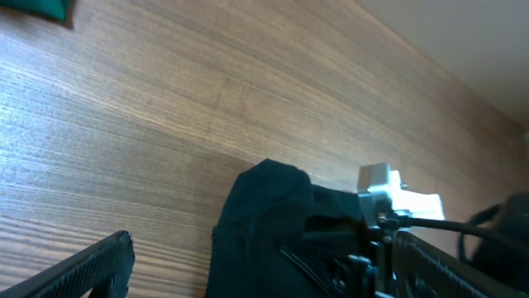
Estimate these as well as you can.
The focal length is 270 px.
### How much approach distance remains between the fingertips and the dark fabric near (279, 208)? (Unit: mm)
~186 mm.

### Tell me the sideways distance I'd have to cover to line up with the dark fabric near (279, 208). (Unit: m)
Right 0.018 m.

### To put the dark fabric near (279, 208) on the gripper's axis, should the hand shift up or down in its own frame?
Down.

